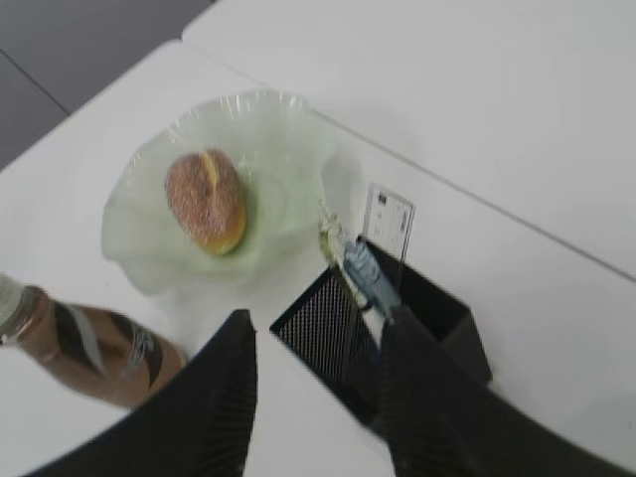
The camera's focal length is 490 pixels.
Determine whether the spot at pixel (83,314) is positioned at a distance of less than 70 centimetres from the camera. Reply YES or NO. YES.
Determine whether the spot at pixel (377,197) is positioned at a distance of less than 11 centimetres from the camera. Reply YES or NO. NO.
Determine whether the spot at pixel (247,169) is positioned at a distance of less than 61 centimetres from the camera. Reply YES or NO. YES.
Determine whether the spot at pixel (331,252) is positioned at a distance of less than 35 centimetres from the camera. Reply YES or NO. YES.
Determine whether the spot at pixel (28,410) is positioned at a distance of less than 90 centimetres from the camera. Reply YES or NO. YES.
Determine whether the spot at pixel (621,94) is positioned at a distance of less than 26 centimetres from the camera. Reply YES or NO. NO.
